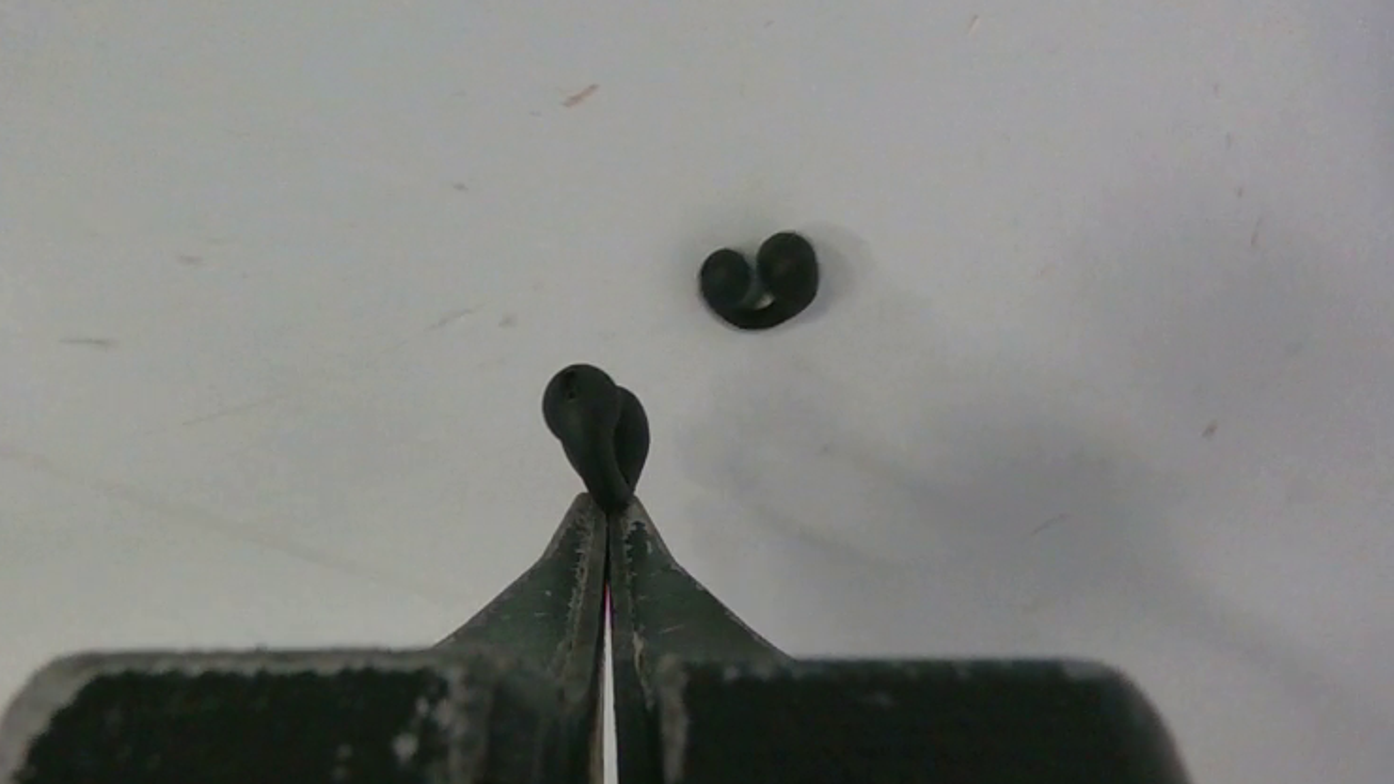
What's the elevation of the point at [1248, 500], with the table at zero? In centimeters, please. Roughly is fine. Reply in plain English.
Measured up from the table, the point at [1248, 500] is at 0 centimeters.

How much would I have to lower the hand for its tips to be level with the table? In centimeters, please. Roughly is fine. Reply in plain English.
The tool tip's height over the table is 5 centimeters.

